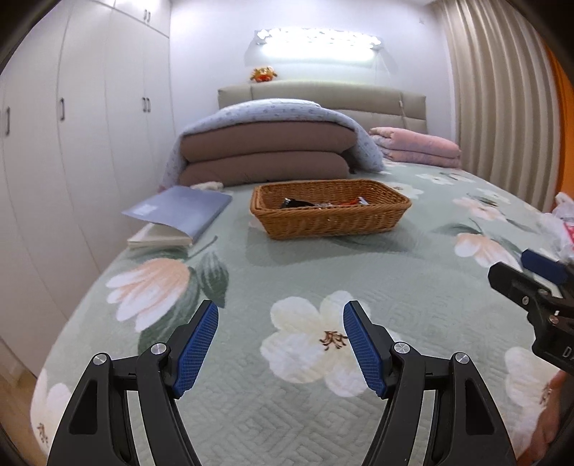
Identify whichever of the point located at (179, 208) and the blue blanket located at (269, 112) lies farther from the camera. blue blanket
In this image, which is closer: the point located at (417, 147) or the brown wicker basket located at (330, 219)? brown wicker basket
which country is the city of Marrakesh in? Morocco
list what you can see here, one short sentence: A bed with a floral sheet, a wicker basket, pillows, folded bedding, white wardrobes, a curtain, a wall light and black gripper fingers.
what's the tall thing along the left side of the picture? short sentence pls It's a white wardrobe with dark handles.
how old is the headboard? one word Unknown
